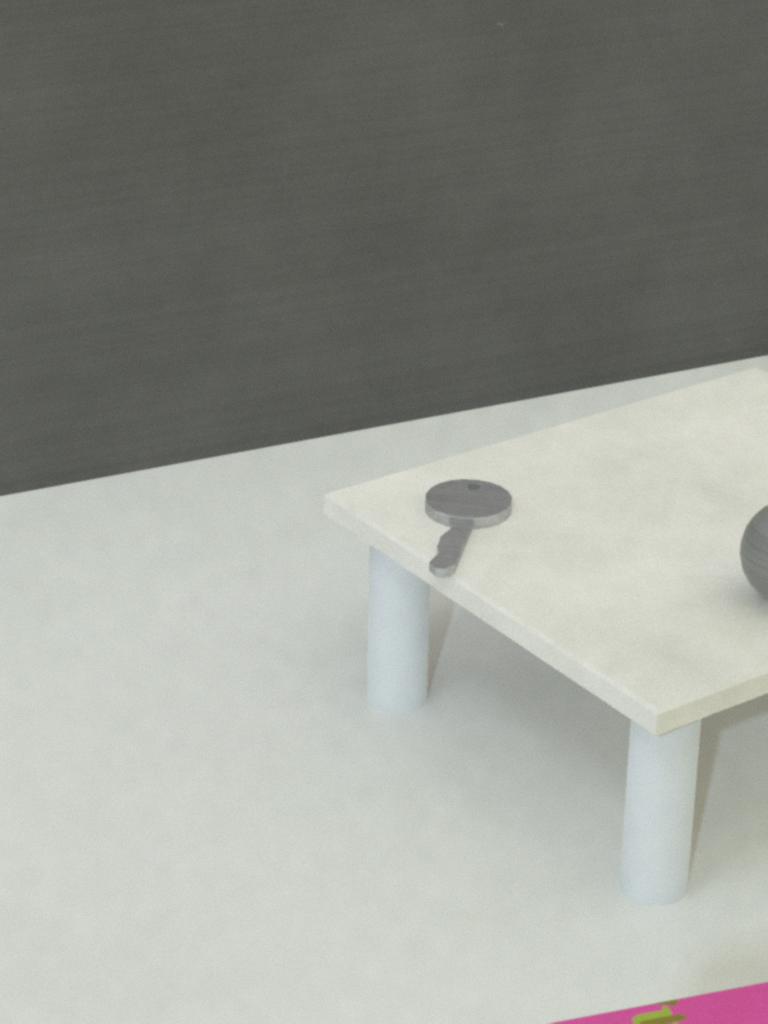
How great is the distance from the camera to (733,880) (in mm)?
705

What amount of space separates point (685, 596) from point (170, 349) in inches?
10.67

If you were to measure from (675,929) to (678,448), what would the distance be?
168 mm

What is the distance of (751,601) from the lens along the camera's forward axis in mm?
704

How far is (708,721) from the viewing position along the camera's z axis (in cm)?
77.9

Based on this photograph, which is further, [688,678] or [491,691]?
[491,691]

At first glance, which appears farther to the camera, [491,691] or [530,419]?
[530,419]

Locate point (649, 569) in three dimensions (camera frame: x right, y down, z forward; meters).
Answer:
(0.074, 0.016, 0.720)

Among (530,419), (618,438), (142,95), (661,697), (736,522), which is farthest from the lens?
(530,419)

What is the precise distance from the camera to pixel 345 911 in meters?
0.689

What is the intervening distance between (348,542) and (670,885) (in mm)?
226

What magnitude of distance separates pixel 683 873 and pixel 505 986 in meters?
0.063

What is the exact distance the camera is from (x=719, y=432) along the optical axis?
802mm

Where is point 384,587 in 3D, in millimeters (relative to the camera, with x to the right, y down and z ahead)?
(0, 22, 762)

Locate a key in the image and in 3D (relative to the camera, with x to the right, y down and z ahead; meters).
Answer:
(463, 516), at (0.023, 0.001, 0.739)

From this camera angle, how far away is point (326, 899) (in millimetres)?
694

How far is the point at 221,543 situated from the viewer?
0.878 m

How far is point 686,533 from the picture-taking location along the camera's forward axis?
2.427 feet
